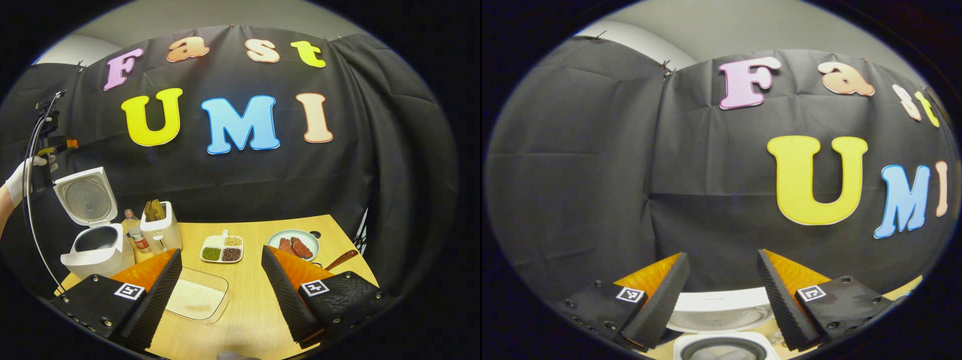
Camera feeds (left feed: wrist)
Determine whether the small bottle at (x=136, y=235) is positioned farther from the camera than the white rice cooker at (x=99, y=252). yep
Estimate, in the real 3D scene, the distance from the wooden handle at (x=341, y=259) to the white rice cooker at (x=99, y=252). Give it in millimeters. 628 mm
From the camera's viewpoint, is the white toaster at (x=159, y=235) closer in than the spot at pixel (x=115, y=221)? yep
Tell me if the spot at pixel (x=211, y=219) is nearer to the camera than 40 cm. nope
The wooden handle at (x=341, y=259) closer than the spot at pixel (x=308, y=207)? yep
